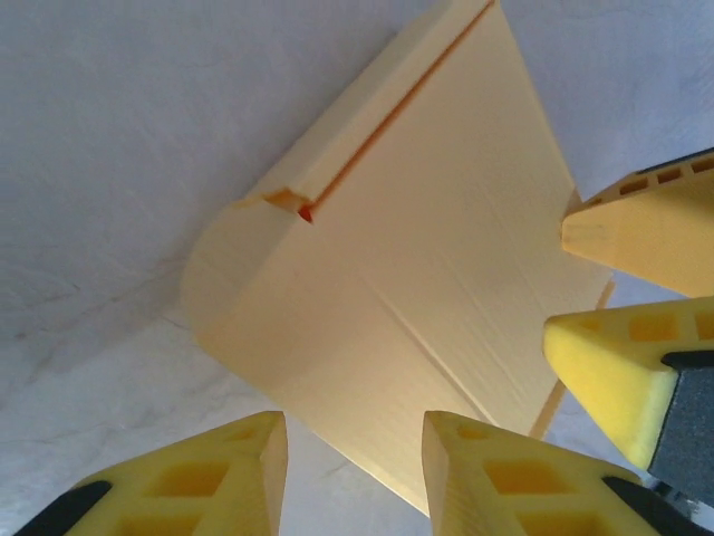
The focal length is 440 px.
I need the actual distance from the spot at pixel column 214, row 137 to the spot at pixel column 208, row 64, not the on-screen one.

2.2 cm

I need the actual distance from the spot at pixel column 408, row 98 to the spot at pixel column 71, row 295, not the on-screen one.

10.7 cm

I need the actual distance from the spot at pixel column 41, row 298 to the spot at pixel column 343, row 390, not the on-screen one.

8.2 cm

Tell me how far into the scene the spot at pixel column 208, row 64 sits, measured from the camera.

13.0 cm

